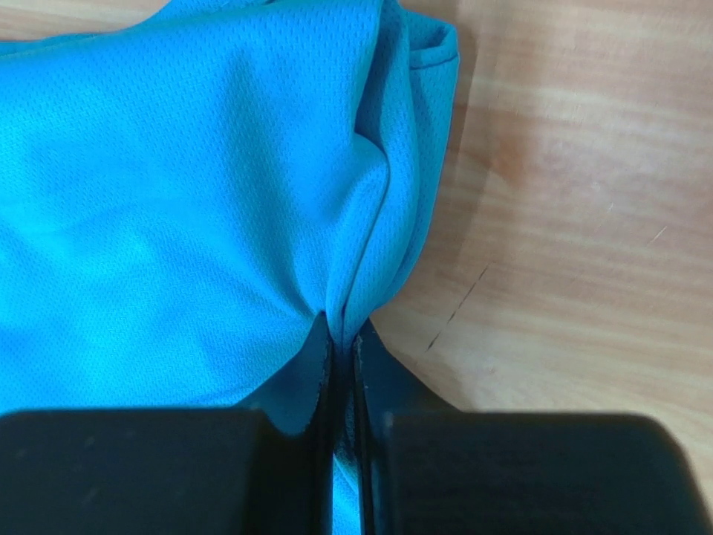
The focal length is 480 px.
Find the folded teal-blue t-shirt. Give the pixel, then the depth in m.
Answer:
(105, 200), 0.144 m

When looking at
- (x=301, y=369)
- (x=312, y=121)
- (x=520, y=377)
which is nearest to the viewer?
(x=301, y=369)

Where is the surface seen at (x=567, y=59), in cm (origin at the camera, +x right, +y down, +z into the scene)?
(4.9, -4.8, 11.0)

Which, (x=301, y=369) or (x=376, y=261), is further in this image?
(x=376, y=261)

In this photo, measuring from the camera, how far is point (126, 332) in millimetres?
158

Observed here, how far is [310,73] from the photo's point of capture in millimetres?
113

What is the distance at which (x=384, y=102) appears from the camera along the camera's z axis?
0.375ft

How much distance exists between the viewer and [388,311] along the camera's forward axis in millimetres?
149

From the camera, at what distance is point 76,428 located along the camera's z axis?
1.30 inches

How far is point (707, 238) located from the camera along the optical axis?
118 millimetres

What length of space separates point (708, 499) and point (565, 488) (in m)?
0.162

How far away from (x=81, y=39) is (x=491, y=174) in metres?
0.117

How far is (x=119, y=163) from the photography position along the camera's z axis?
136mm

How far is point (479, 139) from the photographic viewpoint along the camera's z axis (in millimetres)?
122

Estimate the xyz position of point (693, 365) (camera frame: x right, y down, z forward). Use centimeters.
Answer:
(9.3, 2.7, 13.2)

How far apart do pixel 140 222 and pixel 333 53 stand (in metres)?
0.078

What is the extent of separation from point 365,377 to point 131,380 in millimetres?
106
